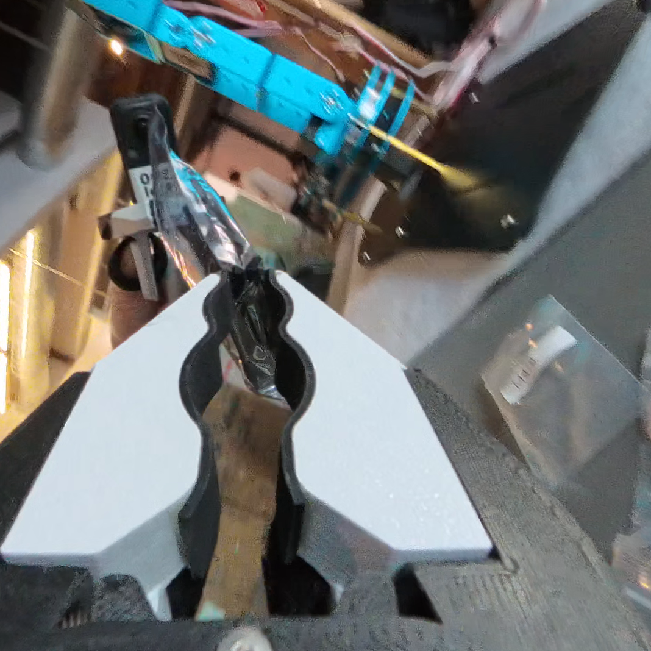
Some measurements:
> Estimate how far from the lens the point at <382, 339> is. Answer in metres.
0.318
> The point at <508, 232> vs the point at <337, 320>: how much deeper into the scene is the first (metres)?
0.113
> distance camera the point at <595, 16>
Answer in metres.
0.250
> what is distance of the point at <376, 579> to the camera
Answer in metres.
0.063
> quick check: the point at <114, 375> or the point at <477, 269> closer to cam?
point at <114, 375>
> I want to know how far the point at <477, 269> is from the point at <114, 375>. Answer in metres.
0.195
